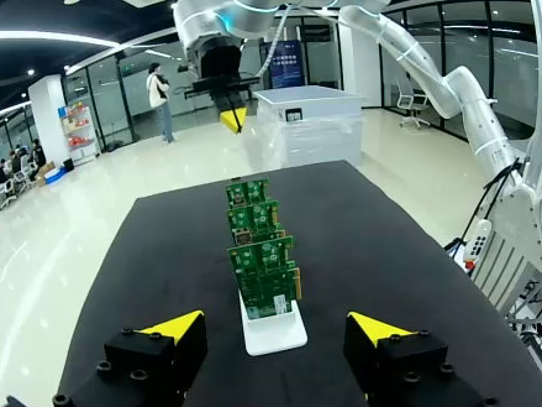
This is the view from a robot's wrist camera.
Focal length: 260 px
The distance between the camera and pixel column 348, row 337 comes out to 9.8cm.
Measured point to point, pixel column 204, row 6 and pixel column 461, row 395 are 63.4cm apart.
From where the picture was taken, pixel column 503, row 189 is about 47.1cm away.
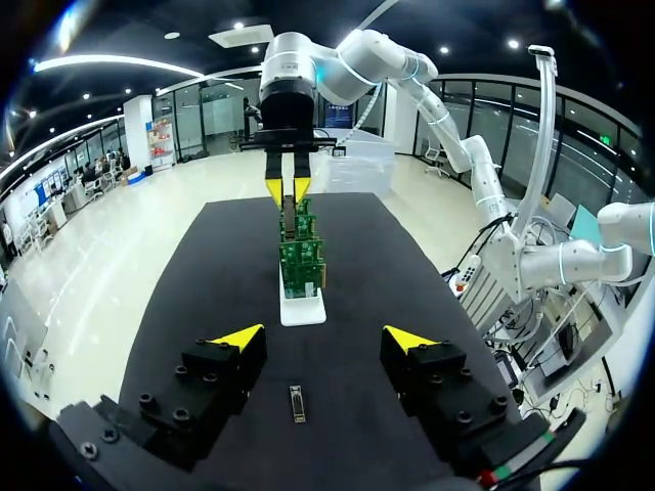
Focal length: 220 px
The distance between the camera and pixel column 334, row 275 comes out to 46.8cm.
Measured point to point, pixel column 350, row 148 and pixel column 216, row 320 are 240.0cm apart.
From where the picture was taken, pixel column 350, row 148 is about 231.2cm away.
